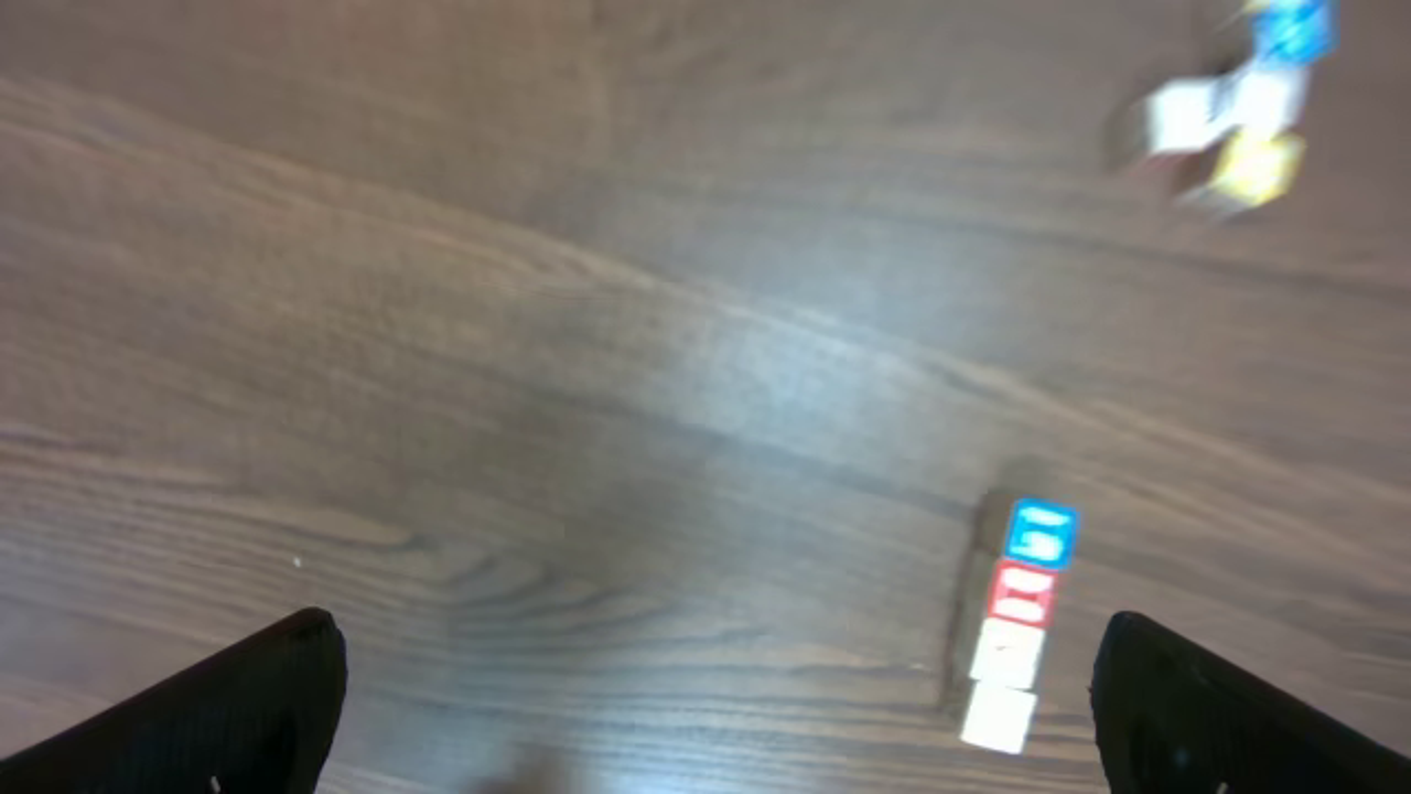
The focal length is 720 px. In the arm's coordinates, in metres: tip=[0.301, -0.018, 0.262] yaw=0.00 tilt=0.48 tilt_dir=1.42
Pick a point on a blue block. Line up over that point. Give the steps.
Blue block: at (1041, 541)
Going straight down, the gripper lands at: (665, 472)
Gap right in the image: about 0.182 m
Gap up in the image: about -0.031 m
Image right, in the arm's axes = (cos(yaw), sin(yaw)) = (cos(0.00), sin(0.00)) = (1.000, 0.000)
Image up, in the arm's axes = (-sin(yaw), cos(yaw)) = (0.000, 1.000)
Move = gap right * image right + gap up * image up = 0.182 * (1.000, 0.000) + (-0.031) * (0.000, 1.000) = (0.182, -0.031) m
New position = tip + move = (0.301, -0.018) + (0.182, -0.031) = (0.483, -0.049) m
Length of the move = sqrt(0.182^2 + (-0.031)^2) = 0.185 m
Lined up to begin with (within 0.02 m)? 0.185 >= 0.02, so no
